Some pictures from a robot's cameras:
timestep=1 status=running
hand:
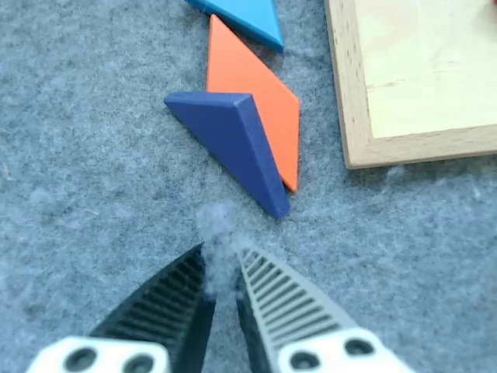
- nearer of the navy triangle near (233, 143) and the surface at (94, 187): navy triangle near (233, 143)
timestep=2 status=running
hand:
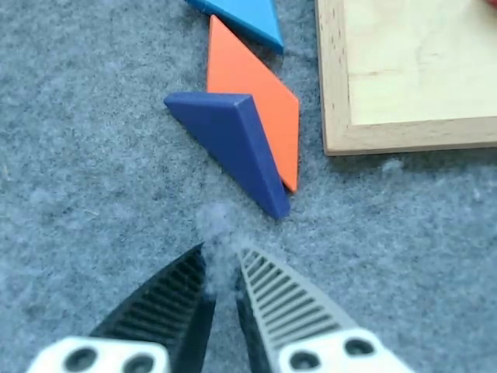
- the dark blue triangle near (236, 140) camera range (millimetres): 117
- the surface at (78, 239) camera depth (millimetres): 143
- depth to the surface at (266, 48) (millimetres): 144
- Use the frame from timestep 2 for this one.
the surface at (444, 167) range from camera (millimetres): 133
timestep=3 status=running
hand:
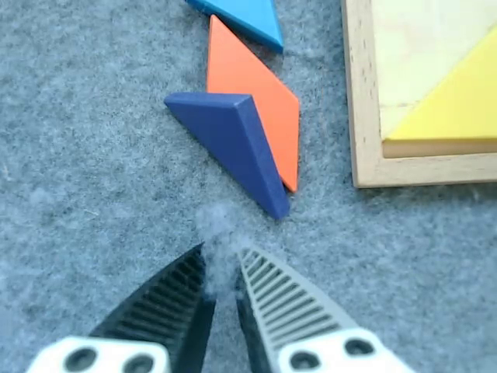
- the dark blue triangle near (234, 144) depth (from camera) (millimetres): 120
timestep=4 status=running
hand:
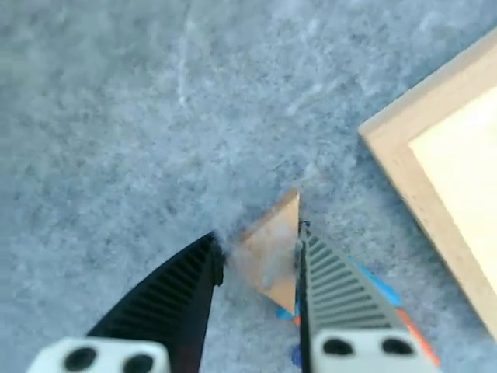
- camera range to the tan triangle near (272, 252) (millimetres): 118
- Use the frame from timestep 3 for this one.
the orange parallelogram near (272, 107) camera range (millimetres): 131
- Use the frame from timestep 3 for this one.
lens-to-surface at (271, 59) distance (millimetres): 143
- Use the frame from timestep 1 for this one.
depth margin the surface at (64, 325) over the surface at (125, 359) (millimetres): 70
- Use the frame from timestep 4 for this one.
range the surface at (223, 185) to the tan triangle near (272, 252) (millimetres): 28
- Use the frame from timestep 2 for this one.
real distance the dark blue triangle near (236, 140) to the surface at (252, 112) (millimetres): 11
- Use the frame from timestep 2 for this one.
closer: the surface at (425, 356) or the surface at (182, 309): surface at (182, 309)
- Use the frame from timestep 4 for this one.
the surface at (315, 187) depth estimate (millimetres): 120
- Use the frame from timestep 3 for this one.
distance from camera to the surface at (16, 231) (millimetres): 146
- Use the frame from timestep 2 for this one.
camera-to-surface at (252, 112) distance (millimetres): 111
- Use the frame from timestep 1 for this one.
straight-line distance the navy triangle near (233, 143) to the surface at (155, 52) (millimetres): 60
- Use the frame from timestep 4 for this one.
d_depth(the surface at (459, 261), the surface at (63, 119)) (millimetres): 21
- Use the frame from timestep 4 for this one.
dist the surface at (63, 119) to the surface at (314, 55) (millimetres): 76
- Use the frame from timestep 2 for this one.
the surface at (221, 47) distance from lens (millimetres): 135
